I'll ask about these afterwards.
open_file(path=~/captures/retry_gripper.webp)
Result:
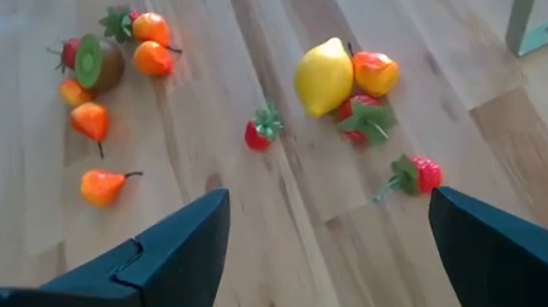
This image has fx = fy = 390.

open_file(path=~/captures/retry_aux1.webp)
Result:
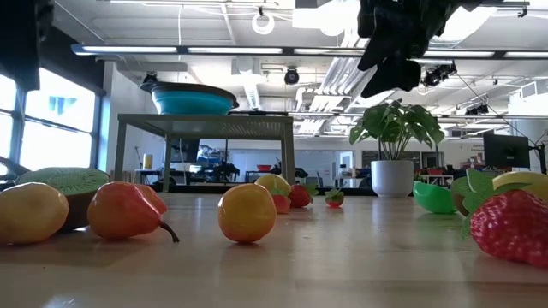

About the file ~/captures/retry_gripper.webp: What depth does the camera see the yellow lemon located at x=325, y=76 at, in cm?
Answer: Roughly 27.0cm
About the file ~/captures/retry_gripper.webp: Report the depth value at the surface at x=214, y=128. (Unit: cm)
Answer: Roughly 33.7cm
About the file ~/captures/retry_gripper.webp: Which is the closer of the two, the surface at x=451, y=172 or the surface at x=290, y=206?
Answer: The surface at x=451, y=172
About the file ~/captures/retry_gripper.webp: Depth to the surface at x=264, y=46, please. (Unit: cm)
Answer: Roughly 33.9cm
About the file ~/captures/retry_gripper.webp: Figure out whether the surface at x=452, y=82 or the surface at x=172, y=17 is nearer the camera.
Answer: The surface at x=452, y=82
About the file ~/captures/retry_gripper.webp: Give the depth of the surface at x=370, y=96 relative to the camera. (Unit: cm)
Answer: Roughly 27.7cm
